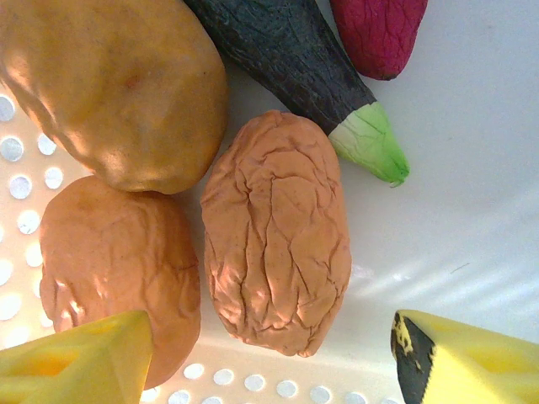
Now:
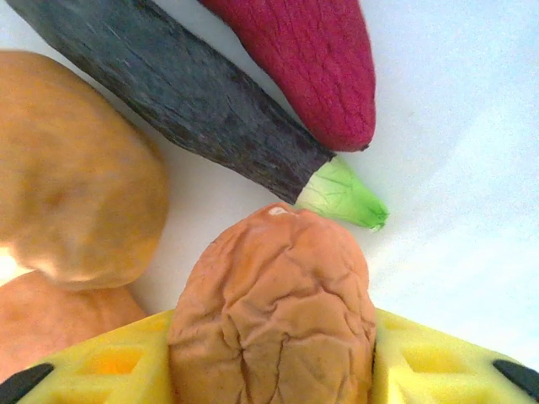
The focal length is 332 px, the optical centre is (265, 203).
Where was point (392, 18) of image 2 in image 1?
out of view
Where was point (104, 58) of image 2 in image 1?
out of view
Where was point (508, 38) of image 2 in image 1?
out of view
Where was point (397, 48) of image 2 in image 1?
out of view
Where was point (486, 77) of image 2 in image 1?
out of view
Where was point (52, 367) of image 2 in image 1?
on the gripper
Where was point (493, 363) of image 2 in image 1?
on the gripper
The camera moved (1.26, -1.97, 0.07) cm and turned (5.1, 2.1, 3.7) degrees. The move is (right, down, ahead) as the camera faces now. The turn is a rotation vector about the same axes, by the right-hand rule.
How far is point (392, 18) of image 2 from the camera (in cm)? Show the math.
Same point in image 1: out of view, so can't triangulate
Estimated depth ≈ 11.1 cm
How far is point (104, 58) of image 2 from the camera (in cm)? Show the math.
Same point in image 1: out of view, so can't triangulate
Estimated depth ≈ 9.8 cm
